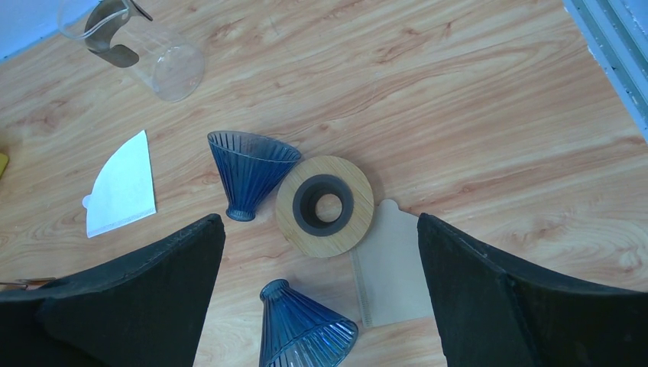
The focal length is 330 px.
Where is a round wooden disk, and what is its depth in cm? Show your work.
Location: (327, 246)
Opposite edges: (295, 246), (355, 166)
Span in pixels = √((355 − 295)² + (246 − 166)²) = 100 px
Real span ≈ 9.7 cm
Depth = focal length × real span ÷ span in pixels = 330 × 9.7 ÷ 100 = 32.0 cm
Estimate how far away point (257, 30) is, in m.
0.418
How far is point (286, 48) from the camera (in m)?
0.399
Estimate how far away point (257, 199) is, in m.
0.334
